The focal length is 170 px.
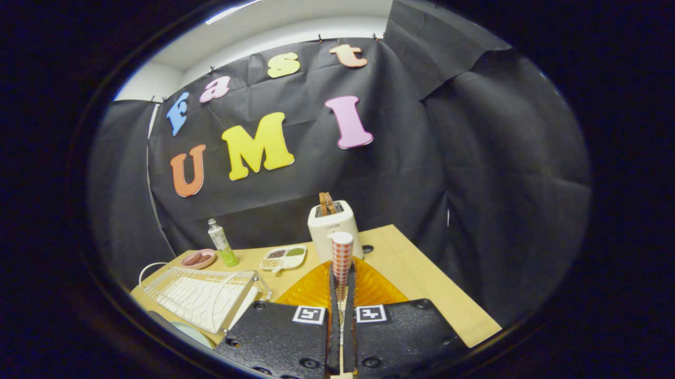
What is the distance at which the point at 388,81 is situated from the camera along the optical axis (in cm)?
68.2

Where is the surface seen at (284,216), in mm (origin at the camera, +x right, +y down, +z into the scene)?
(-265, 120, 740)

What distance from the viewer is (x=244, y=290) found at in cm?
24.2

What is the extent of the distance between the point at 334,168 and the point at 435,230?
25.57 inches

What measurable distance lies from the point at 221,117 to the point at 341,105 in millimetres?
654

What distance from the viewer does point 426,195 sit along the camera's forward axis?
763 millimetres

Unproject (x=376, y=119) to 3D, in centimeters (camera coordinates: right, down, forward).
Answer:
(16.4, -40.6, 72.8)

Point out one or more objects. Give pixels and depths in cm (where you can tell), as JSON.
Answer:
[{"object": "toaster", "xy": [332, 226], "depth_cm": 40.0}, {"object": "pink bowl", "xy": [199, 258]}, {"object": "table", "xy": [422, 273], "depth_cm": 32.2}, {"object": "rack", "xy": [205, 295]}, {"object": "spoon", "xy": [341, 258], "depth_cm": 10.4}, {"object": "divided tray", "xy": [283, 258], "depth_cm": 51.4}]

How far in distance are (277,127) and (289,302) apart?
809mm

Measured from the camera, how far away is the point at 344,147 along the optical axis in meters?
0.731

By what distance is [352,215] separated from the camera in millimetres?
418

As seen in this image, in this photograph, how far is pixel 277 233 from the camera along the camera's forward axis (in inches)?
29.29

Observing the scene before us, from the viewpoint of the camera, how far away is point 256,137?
2.282 feet

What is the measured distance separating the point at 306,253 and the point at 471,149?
2.549 ft

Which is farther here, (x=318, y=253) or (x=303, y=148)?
(x=303, y=148)

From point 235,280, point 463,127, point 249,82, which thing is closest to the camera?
point 235,280

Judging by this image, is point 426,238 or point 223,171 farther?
point 426,238

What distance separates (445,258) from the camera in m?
0.818
